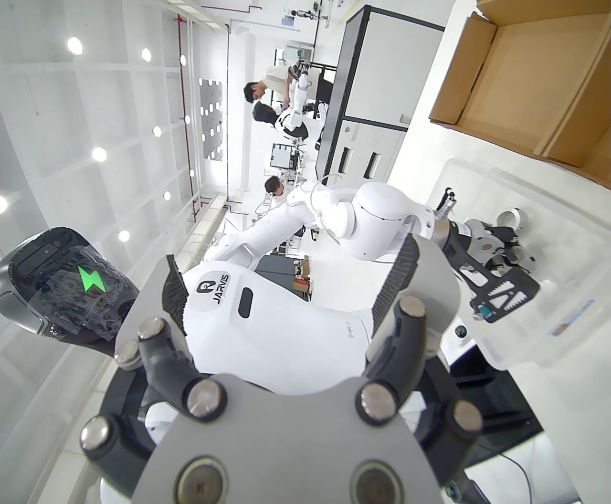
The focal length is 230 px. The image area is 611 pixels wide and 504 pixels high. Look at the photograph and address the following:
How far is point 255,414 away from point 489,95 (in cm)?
65.1

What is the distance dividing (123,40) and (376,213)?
548.3cm

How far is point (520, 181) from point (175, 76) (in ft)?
21.93

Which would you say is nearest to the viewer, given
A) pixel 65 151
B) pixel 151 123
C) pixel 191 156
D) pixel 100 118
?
pixel 65 151

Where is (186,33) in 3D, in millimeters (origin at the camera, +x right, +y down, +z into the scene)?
(-2352, -4754, 4872)

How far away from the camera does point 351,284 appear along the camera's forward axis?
3.12 metres

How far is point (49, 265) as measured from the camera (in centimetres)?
35.4

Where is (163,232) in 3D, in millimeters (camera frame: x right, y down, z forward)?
(-2986, -284, 5323)

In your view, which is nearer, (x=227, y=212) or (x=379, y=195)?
(x=379, y=195)

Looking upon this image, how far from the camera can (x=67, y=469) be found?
298.7cm

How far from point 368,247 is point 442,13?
9.189 ft

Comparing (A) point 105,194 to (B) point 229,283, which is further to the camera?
(A) point 105,194

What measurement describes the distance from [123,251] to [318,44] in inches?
229.68

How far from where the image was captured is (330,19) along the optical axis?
4.29 m

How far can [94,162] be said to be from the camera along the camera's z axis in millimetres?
3491

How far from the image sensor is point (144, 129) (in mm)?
4385

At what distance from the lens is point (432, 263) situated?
0.09 meters

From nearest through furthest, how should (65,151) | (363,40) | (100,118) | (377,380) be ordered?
(377,380), (363,40), (65,151), (100,118)

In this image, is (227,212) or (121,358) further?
(227,212)

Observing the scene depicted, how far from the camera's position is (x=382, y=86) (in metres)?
0.87

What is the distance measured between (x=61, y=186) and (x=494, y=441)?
4.73m

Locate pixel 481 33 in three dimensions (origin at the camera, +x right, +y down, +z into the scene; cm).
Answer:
(39.3, -43.6, 41.3)

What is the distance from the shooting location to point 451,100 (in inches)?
19.24
